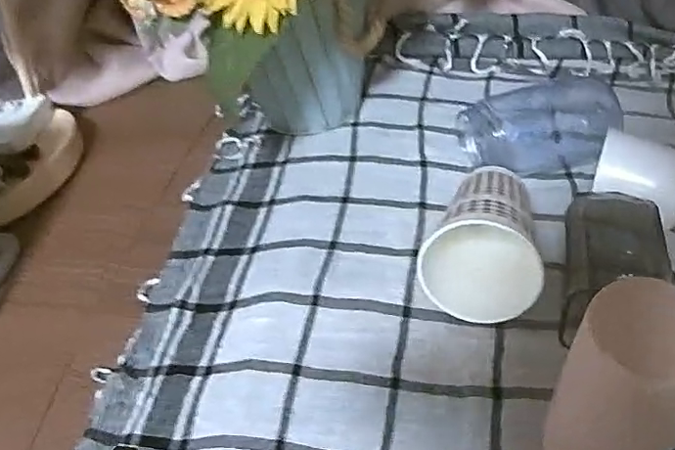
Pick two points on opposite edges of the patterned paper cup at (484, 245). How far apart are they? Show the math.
Real size ≈ 7.3 cm
Opposite edges: (442, 218), (543, 285)
Size in the image = √((543 − 442)² + (285 − 218)²) = 121 px
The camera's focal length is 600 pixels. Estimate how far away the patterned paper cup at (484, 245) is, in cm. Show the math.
Distance from the camera = focal length × real size ÷ size in the image = 600 × 7.3 ÷ 121 = 36.2 cm
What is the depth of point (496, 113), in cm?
44.2
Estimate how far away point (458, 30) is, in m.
0.595
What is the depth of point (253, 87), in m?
0.519
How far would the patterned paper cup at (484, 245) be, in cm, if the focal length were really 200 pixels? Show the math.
Distance from the camera = focal length × real size ÷ size in the image = 200 × 7.3 ÷ 121 = 12.1 cm
